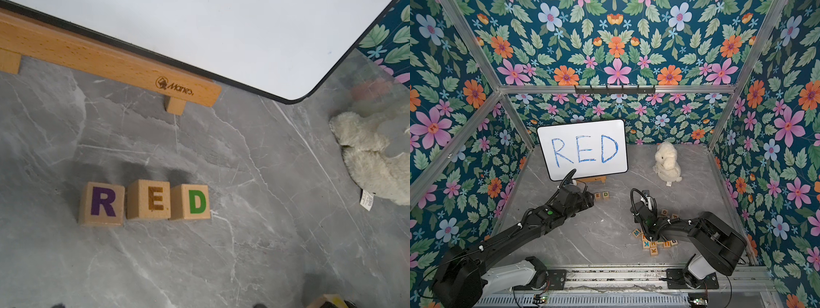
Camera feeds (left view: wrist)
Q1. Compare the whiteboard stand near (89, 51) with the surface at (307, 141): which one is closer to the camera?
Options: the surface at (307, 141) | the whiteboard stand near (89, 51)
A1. the whiteboard stand near (89, 51)

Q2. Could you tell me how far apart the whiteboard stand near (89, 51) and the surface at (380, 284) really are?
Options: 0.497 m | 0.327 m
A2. 0.497 m

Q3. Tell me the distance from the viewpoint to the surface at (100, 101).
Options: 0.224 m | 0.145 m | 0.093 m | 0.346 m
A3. 0.224 m

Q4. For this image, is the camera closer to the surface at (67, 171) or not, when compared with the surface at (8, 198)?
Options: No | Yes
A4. No

